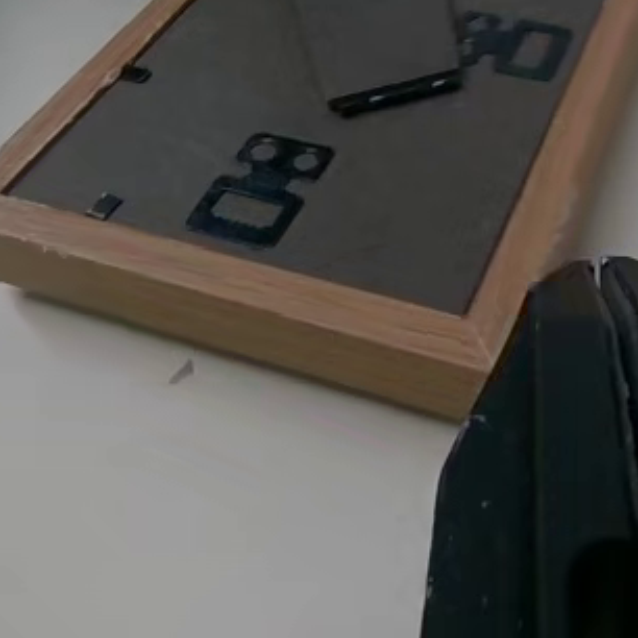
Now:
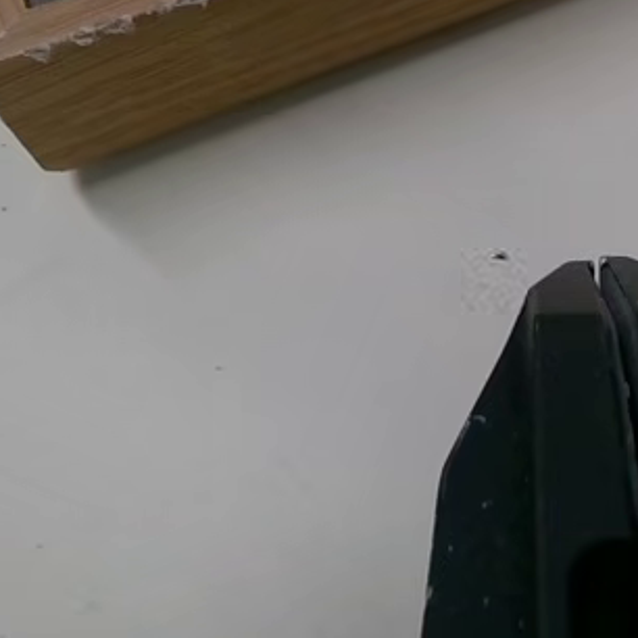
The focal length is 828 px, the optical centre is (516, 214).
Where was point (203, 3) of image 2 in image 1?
moved
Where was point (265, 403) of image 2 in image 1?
out of view
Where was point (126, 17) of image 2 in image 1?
moved
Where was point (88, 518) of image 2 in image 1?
out of view
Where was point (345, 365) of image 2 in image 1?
out of view
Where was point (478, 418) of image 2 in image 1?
on the gripper
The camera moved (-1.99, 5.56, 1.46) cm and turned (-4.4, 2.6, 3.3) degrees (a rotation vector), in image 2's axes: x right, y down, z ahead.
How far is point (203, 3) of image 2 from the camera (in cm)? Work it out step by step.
Match in image 1: it moved, so can't triangulate
Estimated depth: about 12.0 cm
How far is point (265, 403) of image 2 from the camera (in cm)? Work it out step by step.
Match in image 1: out of view, so can't triangulate
Estimated depth: about 11.3 cm
